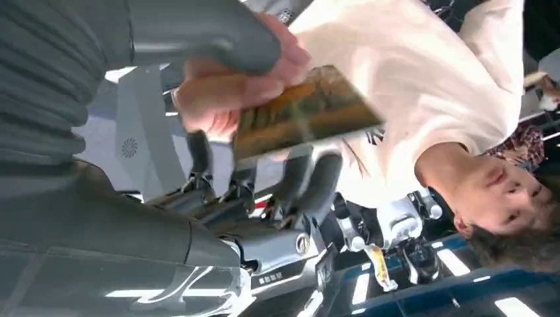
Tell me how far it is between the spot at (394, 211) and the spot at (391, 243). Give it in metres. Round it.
0.23 metres
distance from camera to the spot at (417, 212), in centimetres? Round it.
183 centimetres
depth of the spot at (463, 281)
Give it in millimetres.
3008 millimetres
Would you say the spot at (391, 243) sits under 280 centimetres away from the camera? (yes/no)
yes
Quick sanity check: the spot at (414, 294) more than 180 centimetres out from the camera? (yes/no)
yes
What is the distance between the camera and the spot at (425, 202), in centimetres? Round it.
193 centimetres
